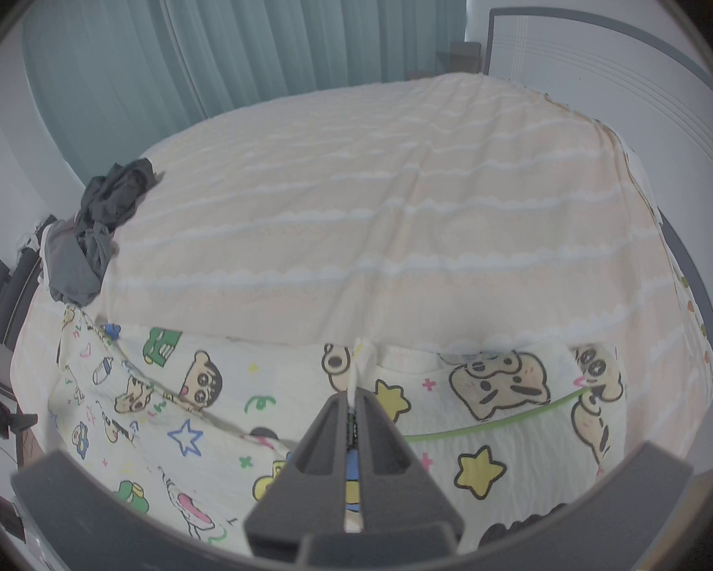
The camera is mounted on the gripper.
Say the depth of the surface at (379, 248). No need to be exact. Answer: Estimated at 7 inches.
The surface at (188, 277) is how far from the surface at (305, 258)? No need to be exact. Answer: approx 6 inches
For this image, determine the depth of the surface at (286, 161). No need to be exact. Answer: The camera is 12 inches from the surface at (286, 161).
the depth at the surface at (425, 132)? No need to be exact. Answer: It's about 13 inches away.
is the surface at (245, 288) behind the surface at (453, 372) depth-wise Answer: yes
Give the depth of the surface at (305, 258) relative to the camera. No need to be exact. Answer: Looks like 8 inches.
